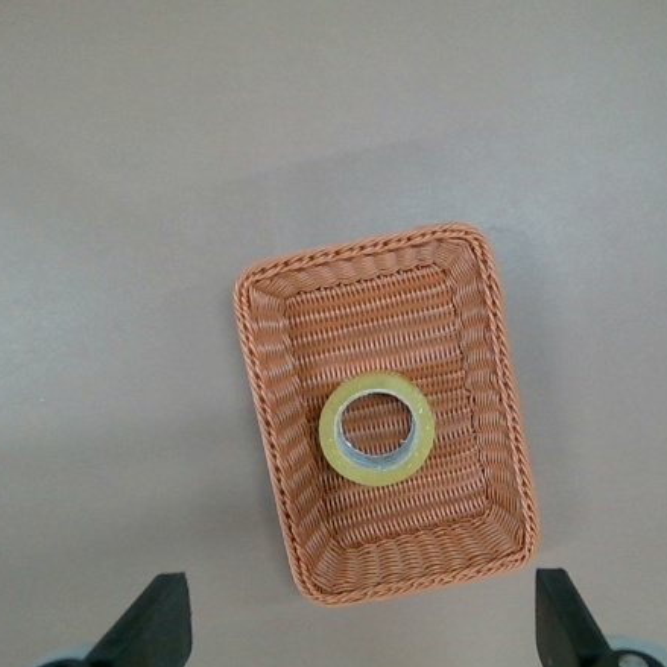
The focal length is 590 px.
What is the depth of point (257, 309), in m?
0.561
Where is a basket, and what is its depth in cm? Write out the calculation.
Position in the image: (406, 303)
Endpoints: (355, 242), (425, 586)
Size in the image = √((425 - 355)² + (586 - 242)²) = 351 px
Actual size ≈ 34.2 cm
Distance = focal length × actual size / size in the image = 590 × 34.2 / 351 = 57.5 cm
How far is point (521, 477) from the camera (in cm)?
57.1
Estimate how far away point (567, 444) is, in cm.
62.3
